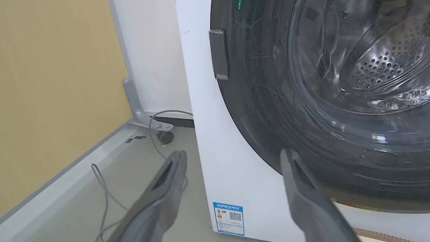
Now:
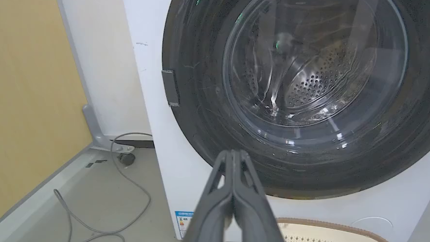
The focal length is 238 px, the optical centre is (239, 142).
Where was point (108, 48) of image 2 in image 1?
[151, 17]
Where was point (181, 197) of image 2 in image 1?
[220, 187]
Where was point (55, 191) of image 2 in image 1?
[93, 165]
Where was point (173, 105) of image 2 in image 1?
[221, 78]
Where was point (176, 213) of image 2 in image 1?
[214, 204]
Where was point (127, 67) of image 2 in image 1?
[169, 39]
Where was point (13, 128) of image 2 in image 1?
[54, 99]
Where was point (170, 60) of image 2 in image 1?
[222, 16]
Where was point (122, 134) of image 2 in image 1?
[162, 110]
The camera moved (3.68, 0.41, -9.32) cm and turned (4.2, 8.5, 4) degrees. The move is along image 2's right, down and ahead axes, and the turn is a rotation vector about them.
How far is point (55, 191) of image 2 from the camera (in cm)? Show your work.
Match in image 1: (93, 165)
Lens distortion: too large to triangulate
Estimated depth ~ 88.8 cm
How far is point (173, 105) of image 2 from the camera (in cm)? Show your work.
Match in image 1: (221, 78)
Lens distortion: small
Without the rotation = (221, 78) rotated by (-4.2, -8.5, -4) degrees = (182, 98)
Parallax in x = 182 - 173 = 9 px, too small to triangulate
Estimated depth ~ 41.6 cm
